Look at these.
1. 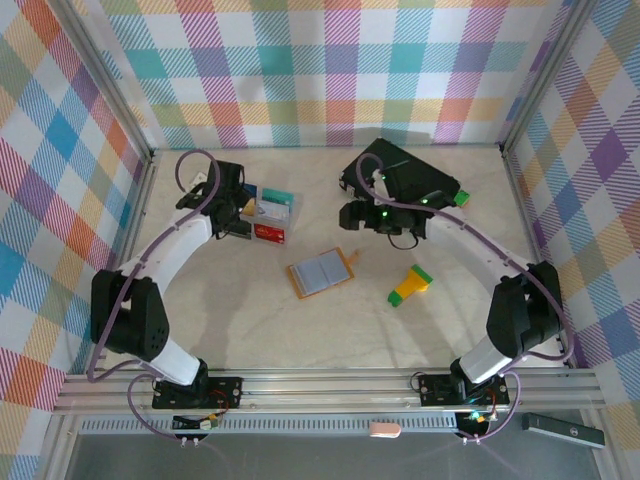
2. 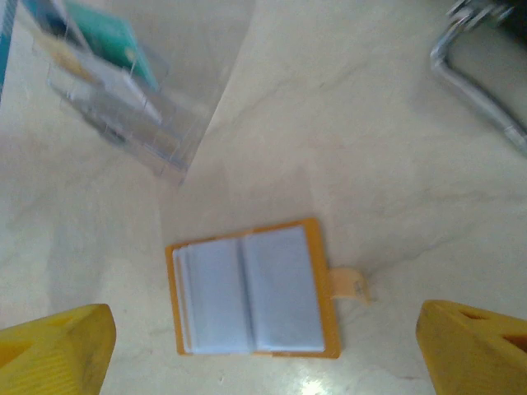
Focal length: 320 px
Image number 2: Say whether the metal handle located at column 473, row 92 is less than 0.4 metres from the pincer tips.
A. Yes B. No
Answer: A
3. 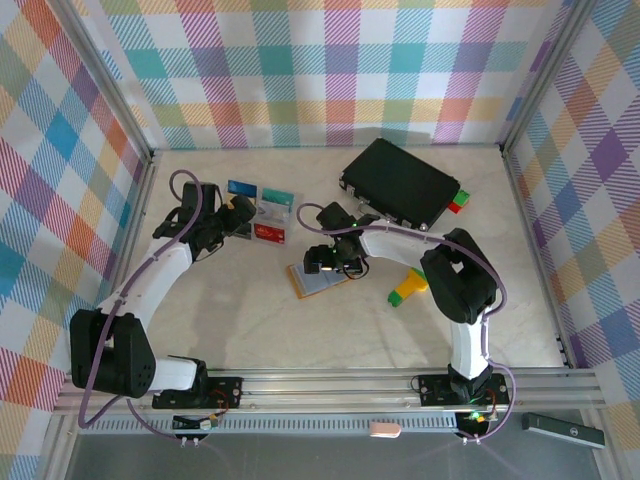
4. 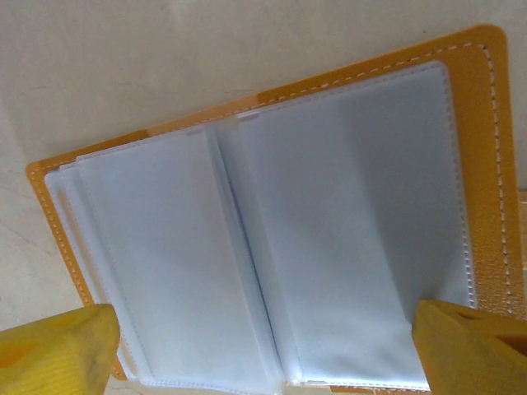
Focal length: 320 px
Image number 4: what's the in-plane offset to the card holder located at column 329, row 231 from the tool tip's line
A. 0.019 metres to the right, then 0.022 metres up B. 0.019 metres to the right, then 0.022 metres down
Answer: A
